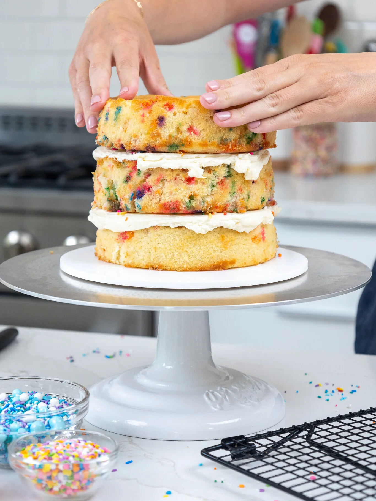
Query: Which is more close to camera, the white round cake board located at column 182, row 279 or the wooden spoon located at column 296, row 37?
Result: The white round cake board
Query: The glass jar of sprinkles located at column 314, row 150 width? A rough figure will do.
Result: About 7 cm
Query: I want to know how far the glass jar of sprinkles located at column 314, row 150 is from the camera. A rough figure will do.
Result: About 154 cm
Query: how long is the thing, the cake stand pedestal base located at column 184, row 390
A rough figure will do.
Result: About 16 cm
